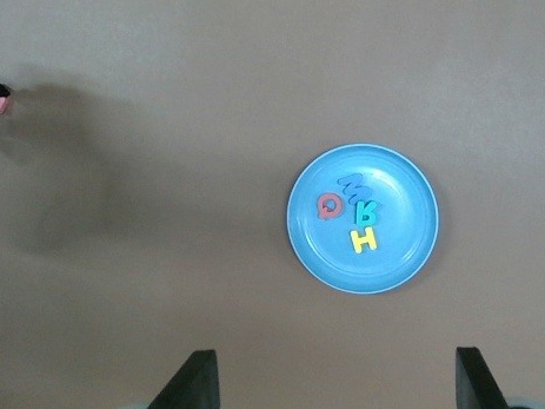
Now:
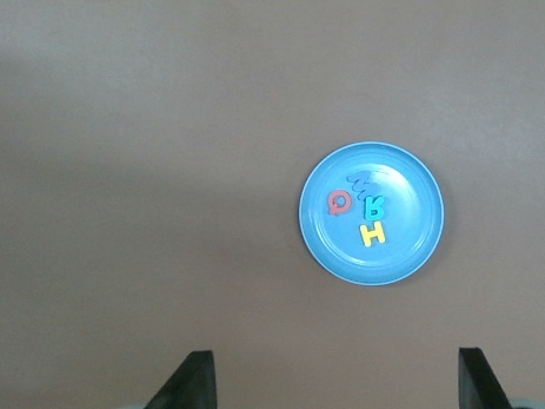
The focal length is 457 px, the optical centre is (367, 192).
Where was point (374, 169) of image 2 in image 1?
[367, 172]
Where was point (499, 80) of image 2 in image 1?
[502, 81]
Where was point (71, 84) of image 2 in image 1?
[50, 74]
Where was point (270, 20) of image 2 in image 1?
[259, 11]
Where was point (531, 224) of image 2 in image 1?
[530, 234]
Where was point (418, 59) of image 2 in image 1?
[416, 56]
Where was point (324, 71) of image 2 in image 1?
[316, 67]
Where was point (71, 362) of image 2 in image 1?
[52, 362]
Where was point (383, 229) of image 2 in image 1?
[374, 235]
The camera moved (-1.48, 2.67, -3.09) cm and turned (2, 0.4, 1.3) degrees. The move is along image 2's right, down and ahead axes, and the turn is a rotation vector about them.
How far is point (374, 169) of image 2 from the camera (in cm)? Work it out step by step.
Match in image 1: (367, 172)
Lens distortion: small
Corrected for the turn = (367, 172) rotated by (-2, -0.4, -1.3) degrees = (364, 188)
Disparity in y = 188 − 169 = 19 px
Pixels from centre = 188 − 192 = -4 px
Depth = (focal length × move down − pixels from centre × move ahead) / disparity = (457 × 2.67 − (-4) × (-3.09)) / 19 = (1220.19 − 12.36) / 19 = 1207.83 / 19 = 63.6 cm
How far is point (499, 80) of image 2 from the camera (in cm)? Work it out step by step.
Match in image 1: (502, 81)
Lens distortion: small
Corrected for the turn = (502, 81) rotated by (-2, -0.4, -1.3) degrees = (495, 95)
Disparity in y = 95 − 80 = 15 px
Pixels from centre = 95 − 192 = -97 px
Depth = (focal length × move down − pixels from centre × move ahead) / disparity = (457 × 2.67 − (-97) × (-3.09)) / 15 = (1220.19 − 299.73) / 15 = 920.46 / 15 = 61.4 cm
